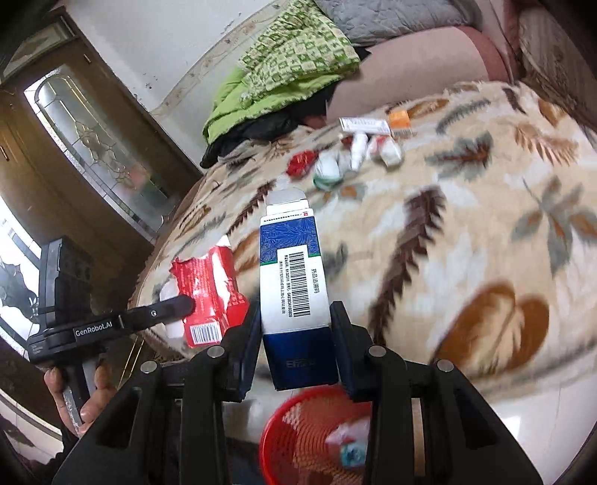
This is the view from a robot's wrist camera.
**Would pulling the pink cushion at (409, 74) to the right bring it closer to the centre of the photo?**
no

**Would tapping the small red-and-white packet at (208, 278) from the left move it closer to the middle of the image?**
yes

